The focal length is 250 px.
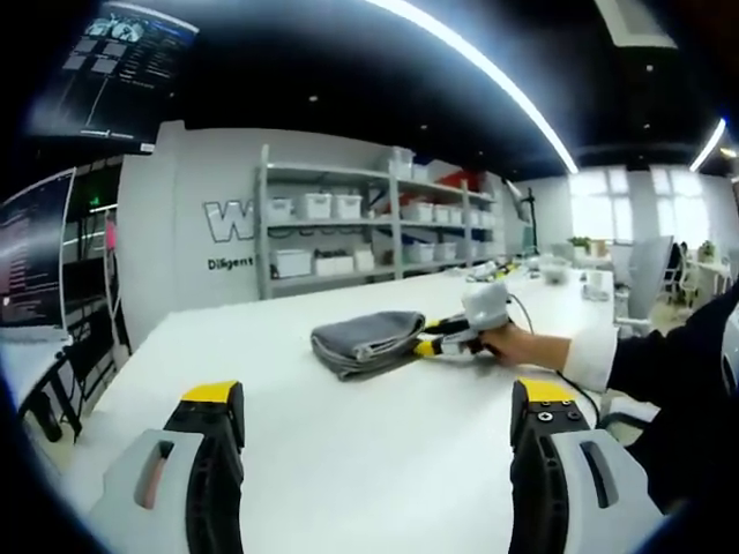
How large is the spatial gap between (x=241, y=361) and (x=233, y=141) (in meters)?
2.95

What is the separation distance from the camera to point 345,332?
45.4 centimetres

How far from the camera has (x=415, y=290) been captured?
45.14 inches

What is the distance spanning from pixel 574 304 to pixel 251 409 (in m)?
0.94

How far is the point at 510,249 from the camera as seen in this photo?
512.3 centimetres

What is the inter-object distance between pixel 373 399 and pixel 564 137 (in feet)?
17.86

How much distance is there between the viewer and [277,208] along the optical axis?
86.56 inches

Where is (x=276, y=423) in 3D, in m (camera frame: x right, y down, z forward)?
(-0.131, 0.196, 0.267)

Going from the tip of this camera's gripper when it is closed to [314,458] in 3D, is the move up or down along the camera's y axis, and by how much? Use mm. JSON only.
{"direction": "down", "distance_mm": 149}

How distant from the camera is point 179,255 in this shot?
6.601 ft

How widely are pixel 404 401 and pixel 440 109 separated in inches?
152.71

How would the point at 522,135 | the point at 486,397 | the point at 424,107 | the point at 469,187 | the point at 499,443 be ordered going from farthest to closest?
the point at 469,187 > the point at 522,135 > the point at 424,107 > the point at 486,397 > the point at 499,443

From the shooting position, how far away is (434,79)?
7.476 ft

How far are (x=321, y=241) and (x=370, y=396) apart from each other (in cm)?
276.9

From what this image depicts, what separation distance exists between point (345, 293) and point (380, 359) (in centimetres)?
80.0

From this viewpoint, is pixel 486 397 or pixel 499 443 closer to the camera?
pixel 499 443

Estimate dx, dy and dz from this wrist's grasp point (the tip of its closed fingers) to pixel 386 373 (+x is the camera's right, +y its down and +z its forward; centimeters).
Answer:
(2.3, 11.9, 28.2)

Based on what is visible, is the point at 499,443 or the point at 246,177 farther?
the point at 246,177

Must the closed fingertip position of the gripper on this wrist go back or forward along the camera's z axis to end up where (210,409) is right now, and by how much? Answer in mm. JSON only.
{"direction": "back", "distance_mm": 48}

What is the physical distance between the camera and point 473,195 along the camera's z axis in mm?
4096

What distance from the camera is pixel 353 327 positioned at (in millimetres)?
478

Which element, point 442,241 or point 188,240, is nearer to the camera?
point 188,240

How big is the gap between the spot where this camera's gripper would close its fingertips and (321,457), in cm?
17.9

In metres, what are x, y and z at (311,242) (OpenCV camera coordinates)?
(-0.762, -0.403, 2.882)

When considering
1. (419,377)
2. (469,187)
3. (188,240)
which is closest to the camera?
(419,377)

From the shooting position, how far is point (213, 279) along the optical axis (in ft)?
7.43

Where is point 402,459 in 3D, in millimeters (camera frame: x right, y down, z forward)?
(29, 193, 205)
